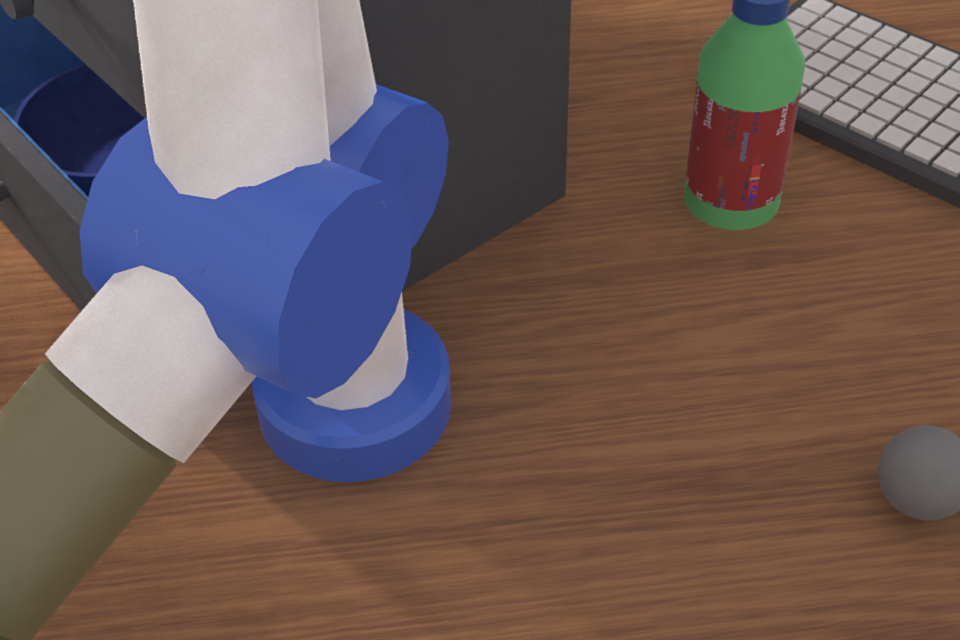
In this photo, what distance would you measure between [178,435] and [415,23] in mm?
289

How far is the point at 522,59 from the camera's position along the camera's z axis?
713mm

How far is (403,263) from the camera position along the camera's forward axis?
46.6 centimetres

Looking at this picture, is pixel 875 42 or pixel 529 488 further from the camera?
pixel 875 42

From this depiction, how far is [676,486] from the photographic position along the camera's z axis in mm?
657

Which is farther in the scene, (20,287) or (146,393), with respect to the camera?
(20,287)

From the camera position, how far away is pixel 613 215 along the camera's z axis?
0.80m

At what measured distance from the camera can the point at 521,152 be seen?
0.76 m

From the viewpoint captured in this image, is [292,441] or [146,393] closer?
[146,393]

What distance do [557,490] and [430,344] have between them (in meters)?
0.10

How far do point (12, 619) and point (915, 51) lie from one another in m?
0.69

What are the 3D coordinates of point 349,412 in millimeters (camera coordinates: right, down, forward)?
(-64, 46, 650)

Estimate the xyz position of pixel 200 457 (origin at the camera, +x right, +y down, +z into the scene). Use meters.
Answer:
(-0.143, 0.070, 0.677)

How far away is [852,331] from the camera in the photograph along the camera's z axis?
727 mm

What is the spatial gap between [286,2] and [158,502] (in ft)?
1.07

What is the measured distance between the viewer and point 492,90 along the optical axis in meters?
0.71

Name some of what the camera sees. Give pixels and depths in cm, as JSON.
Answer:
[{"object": "bottle", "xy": [744, 116], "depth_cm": 72.7}]

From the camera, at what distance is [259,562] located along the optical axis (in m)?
0.63
